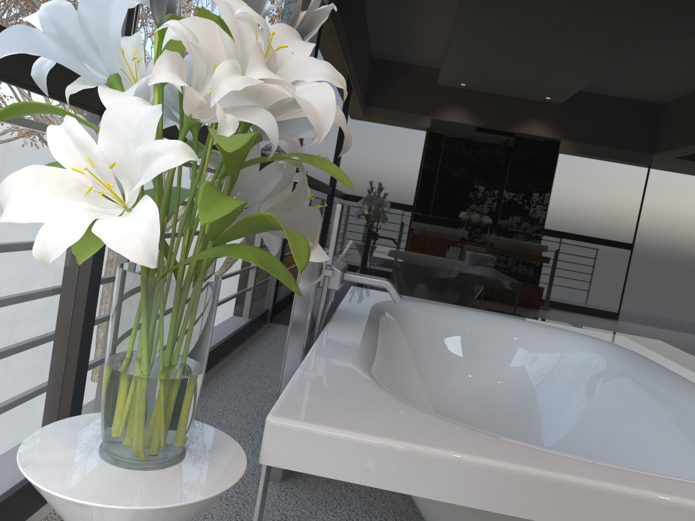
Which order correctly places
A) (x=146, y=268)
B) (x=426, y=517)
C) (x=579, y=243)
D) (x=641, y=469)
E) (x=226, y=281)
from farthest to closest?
(x=579, y=243)
(x=226, y=281)
(x=641, y=469)
(x=426, y=517)
(x=146, y=268)

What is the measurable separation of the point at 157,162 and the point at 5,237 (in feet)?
5.47

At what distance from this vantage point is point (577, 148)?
3.96 meters

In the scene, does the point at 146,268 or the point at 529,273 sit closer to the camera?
the point at 146,268

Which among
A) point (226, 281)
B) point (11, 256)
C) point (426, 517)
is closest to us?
point (426, 517)

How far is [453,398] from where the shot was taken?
2.62 meters

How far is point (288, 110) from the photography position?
0.78m

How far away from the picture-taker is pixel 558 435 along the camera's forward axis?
241cm

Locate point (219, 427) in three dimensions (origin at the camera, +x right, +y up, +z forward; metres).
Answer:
(-0.47, -0.64, 2.21)

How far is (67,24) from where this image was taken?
0.69 meters

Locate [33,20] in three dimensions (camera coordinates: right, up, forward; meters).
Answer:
(-0.33, 0.25, 0.63)

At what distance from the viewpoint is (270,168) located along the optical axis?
909 millimetres

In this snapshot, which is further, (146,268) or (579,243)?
(579,243)

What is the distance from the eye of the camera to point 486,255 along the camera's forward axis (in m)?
4.05

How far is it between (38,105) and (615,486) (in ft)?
3.34

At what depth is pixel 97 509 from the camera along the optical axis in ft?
2.33

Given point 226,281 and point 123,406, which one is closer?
point 123,406

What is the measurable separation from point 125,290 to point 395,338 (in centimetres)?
181

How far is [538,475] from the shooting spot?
98 centimetres

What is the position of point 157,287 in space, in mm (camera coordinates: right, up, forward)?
(-243, -43, 770)

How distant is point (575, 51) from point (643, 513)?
11.7ft

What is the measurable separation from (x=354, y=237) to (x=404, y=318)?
5.11 feet

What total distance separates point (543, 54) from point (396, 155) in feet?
3.77
